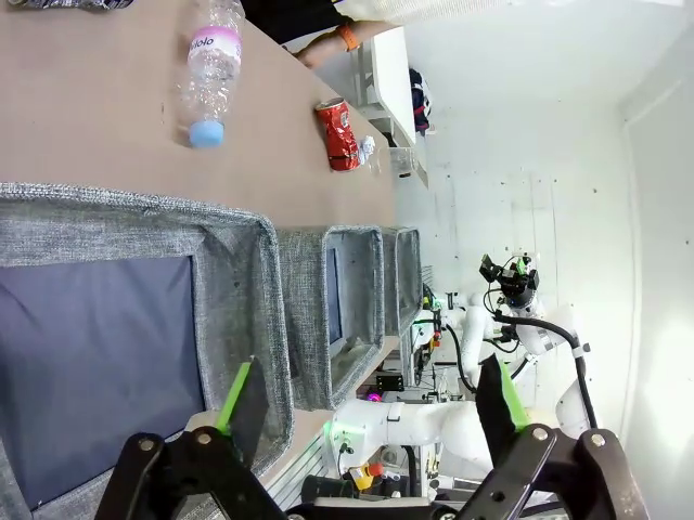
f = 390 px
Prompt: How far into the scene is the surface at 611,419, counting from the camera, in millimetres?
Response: ~3182 mm.

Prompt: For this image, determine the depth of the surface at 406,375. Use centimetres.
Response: ~203.4 cm.

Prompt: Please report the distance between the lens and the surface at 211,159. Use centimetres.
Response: ~38.1 cm.

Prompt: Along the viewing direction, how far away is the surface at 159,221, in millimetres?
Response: ~273 mm.

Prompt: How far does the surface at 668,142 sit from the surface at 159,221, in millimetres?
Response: ~3203 mm.

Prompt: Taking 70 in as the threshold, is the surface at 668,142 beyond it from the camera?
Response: Yes.

